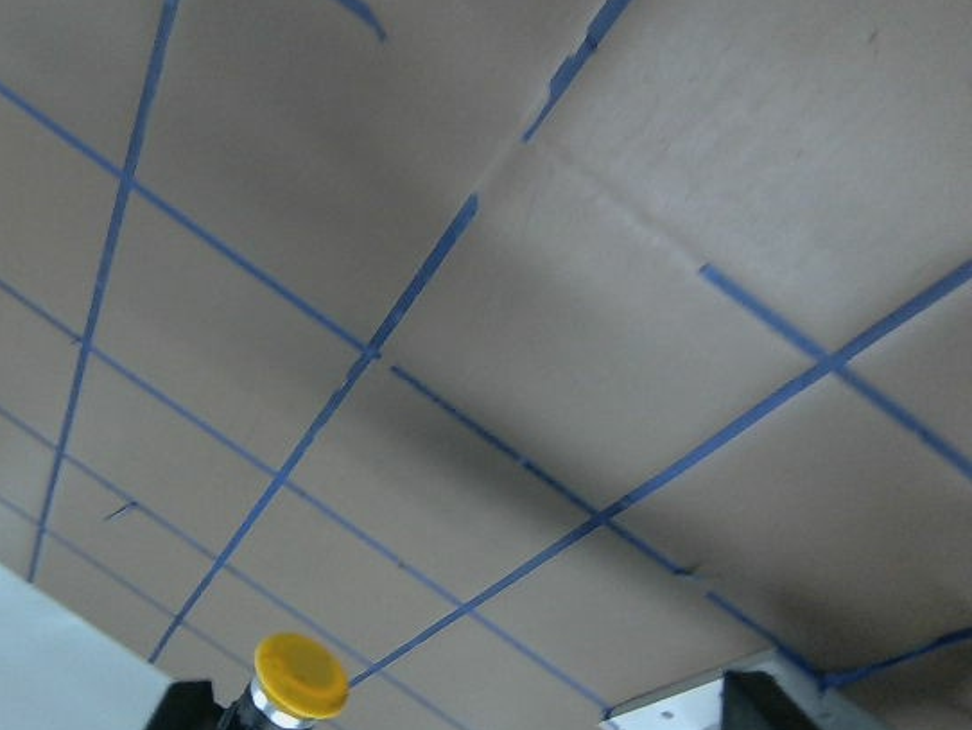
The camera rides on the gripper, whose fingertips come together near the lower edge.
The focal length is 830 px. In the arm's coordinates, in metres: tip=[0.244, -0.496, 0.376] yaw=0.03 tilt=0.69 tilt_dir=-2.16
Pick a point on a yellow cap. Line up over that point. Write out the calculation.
Yellow cap: at (300, 673)
Going straight down, the gripper lands at: (735, 88)
Gap right in the picture ≈ -0.115 m
Gap up in the picture ≈ -0.192 m
Picture right, in the arm's axes = (cos(yaw), sin(yaw)) = (cos(0.03), sin(0.03)) = (1.000, 0.030)
Picture up, in the arm's axes = (-sin(yaw), cos(yaw)) = (-0.030, 1.000)
Move = gap right · picture right + gap up · picture up = -0.115 · (1.000, 0.030) + (-0.192) · (-0.030, 1.000) = (-0.109, -0.195) m
Goal = tip + move = (0.244, -0.496) + (-0.109, -0.195) = (0.135, -0.691) m
Distance to move = √((-0.109)² + (-0.195)²) = 0.223 m
Already lined up (within 0.02 m)? 0.223 ≥ 0.02, so no
